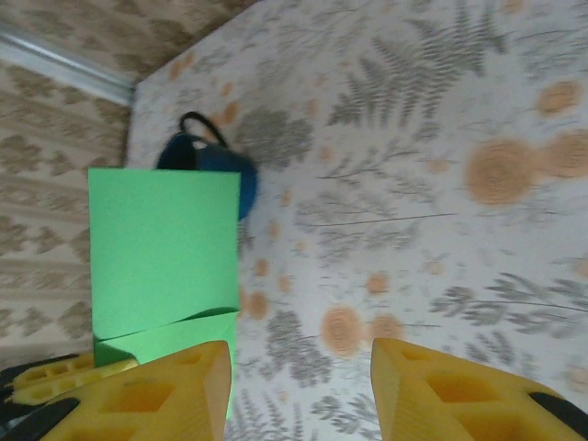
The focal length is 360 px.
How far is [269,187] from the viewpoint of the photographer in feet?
1.29

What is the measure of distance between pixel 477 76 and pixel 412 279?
0.514 feet

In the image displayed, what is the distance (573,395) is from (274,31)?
17.25 inches

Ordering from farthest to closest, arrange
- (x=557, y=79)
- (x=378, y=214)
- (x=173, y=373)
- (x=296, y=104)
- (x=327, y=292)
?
(x=296, y=104) > (x=327, y=292) > (x=378, y=214) > (x=557, y=79) > (x=173, y=373)

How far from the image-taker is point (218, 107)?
487mm

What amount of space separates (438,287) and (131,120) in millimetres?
647

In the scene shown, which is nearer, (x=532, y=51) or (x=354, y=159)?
(x=532, y=51)

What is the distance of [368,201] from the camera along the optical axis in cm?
30.6

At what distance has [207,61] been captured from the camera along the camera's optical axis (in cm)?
52.8

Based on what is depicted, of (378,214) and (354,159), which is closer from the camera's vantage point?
(378,214)

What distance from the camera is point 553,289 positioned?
0.21 metres

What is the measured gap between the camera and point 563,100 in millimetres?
222

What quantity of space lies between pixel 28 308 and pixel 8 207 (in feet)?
0.57

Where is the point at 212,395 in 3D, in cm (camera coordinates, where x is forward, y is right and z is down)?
(7.6, -1.8, 3.7)

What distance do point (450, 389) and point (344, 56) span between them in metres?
0.34

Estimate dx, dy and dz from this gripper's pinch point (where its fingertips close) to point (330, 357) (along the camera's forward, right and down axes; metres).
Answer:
(0.215, 0.028, 0.083)

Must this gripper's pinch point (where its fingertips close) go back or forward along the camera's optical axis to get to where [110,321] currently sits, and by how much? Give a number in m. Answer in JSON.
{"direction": "forward", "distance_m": 0.121}

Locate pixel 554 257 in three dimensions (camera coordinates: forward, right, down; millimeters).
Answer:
(213, 155, 23)

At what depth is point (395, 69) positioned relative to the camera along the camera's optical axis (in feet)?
1.01

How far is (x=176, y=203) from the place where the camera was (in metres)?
0.23

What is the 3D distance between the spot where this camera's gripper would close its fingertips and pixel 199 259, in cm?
16.7

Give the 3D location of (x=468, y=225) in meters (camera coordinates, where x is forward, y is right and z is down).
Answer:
(0.249, 0.120, 0.004)

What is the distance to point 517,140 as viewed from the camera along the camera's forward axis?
0.24 m

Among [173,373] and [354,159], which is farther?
[354,159]

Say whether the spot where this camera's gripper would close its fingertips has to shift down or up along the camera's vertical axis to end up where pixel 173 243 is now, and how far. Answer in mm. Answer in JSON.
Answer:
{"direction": "up", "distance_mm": 20}

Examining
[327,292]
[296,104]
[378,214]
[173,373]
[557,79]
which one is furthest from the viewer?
[296,104]

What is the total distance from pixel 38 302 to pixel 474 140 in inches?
28.06
